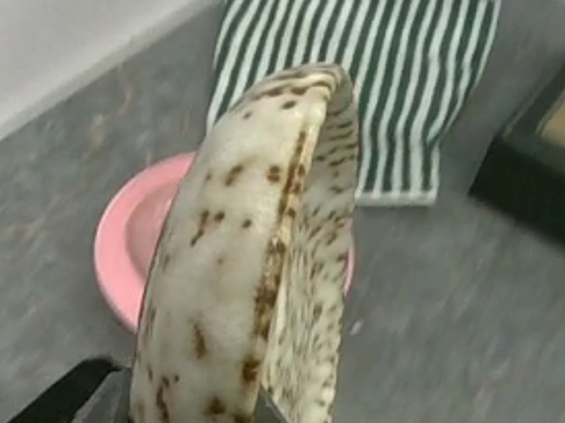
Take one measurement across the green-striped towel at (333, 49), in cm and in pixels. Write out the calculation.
Actual size ≈ 25.5 cm
Edges: (225, 9), (464, 99)
Size in the image = √((464 − 225)² + (99 − 9)²) = 255 px
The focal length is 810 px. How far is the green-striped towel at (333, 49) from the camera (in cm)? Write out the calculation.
Distance from the camera = focal length × actual size / size in the image = 810 × 25.5 / 255 = 81.0 cm
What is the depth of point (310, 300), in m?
0.194
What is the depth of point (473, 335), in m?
0.618
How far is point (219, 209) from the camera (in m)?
0.103
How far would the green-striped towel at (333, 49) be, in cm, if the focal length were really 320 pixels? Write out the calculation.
Distance from the camera = focal length × actual size / size in the image = 320 × 25.5 / 255 = 32.0 cm
